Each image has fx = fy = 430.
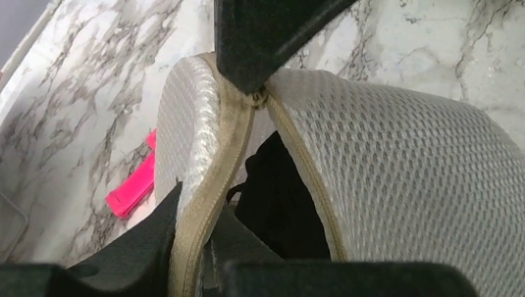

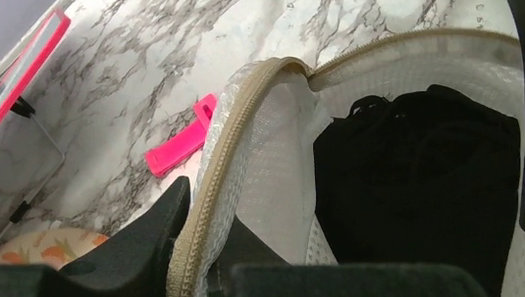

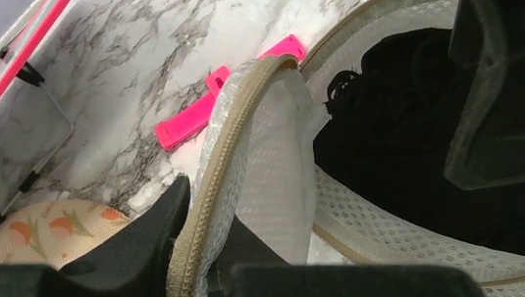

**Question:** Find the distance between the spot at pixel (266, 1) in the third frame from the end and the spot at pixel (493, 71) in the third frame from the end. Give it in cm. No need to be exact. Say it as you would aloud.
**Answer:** Twenty-seven centimetres.

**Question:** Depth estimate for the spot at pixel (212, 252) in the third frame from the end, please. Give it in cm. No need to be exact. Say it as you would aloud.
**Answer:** Nine centimetres.

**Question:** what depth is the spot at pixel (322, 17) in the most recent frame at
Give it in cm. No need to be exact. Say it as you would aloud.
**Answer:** Thirty-nine centimetres.

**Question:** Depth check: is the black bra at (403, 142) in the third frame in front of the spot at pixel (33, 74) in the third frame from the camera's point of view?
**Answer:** Yes.

